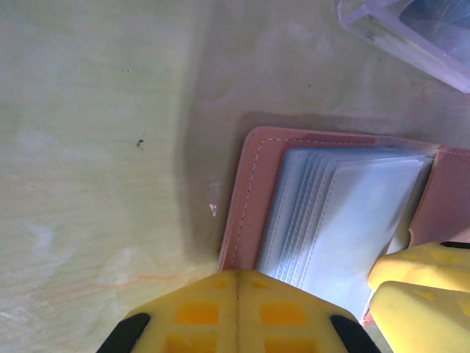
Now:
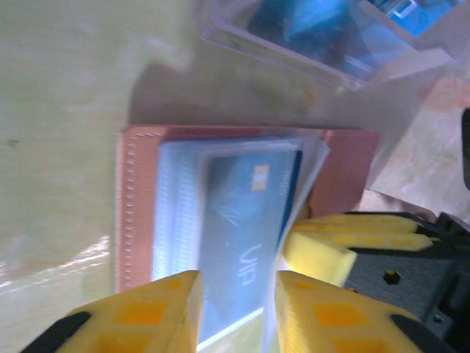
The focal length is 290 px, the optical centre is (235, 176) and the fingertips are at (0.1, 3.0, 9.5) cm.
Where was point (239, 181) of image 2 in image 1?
[357, 198]
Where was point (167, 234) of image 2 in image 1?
[275, 252]
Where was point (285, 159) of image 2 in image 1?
[405, 178]
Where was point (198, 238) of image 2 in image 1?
[305, 258]
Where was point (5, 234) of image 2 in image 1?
[119, 245]
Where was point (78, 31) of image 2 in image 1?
[223, 11]
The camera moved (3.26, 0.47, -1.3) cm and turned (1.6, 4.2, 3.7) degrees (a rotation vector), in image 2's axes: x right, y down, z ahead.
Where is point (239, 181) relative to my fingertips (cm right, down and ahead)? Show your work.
In image 1: (357, 198)
Lens distortion: small
With the camera's turn undone = (357, 198) rotated by (-1.6, -4.2, -3.7) degrees = (334, 198)
Parallax in x = 334 - 239 = 95 px
Pixels from centre = 334 - 235 = 99 px
Depth = (focal length * move right - pixels from centre * move ahead) / parallax = (290 * 3.26 - 99 * (-1.3)) / 95 = (945.4 - (-128.7)) / 95 = 1074.1 / 95 = 11.3 cm
Right of the camera = (x - centre x) * depth / focal length = (239 - 235) * 11.3 / 290 = 0.2 cm
Down from the camera = (y - centre y) * depth / focal length = (181 - 176) * 11.3 / 290 = 0.2 cm
Offset = (right, down, depth) - fingertips = (0.2, 0.2, 11.3) - (0.1, 3.0, 9.5) = (0.1, -2.8, 1.8) cm
Between the fingers? no
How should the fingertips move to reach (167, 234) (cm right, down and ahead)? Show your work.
In image 1: (275, 252)
Lens distortion: small
With the camera's turn undone = (275, 252) rotated by (-1.6, -4.2, -3.7) degrees = (259, 258)
Parallax in x = 259 - 167 = 92 px
Pixels from centre = 259 - 235 = 24 px
Depth = (focal length * move right - pixels from centre * move ahead) / parallax = (290 * 3.26 - 24 * (-1.3)) / 92 = (945.4 - (-31.2)) / 92 = 976.6 / 92 = 10.6 cm
Right of the camera = (x - centre x) * depth / focal length = (167 - 235) * 10.6 / 290 = -2.5 cm
Down from the camera = (y - centre y) * depth / focal length = (234 - 176) * 10.6 / 290 = 2.1 cm
Offset = (right, down, depth) - fingertips = (-2.5, 2.1, 10.6) - (0.1, 3.0, 9.5) = (-2.6, -0.9, 1.1) cm
Between the fingers? maybe
